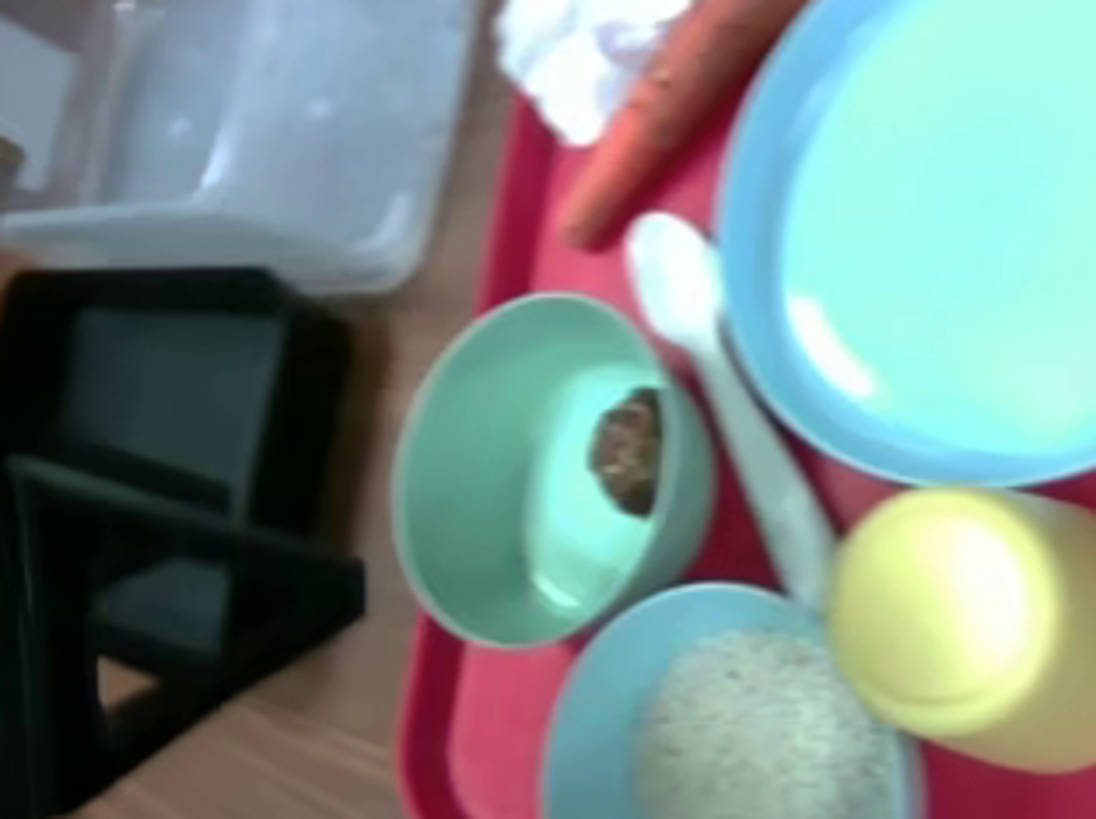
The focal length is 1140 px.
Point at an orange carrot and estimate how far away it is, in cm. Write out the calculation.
Position in the image: (712, 43)
Opposite edges: (660, 45), (724, 100)
Apparent span = sqrt((724 - 660)^2 + (100 - 45)^2) = 84 px
True span ≈ 2.8 cm
Distance = focal length * true span / apparent span = 1140 * 2.8 / 84 = 38.0 cm
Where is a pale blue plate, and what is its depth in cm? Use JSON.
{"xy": [1062, 120], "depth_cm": 33.3}
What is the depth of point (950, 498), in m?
0.25
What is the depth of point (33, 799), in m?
0.20
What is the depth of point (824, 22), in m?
0.36
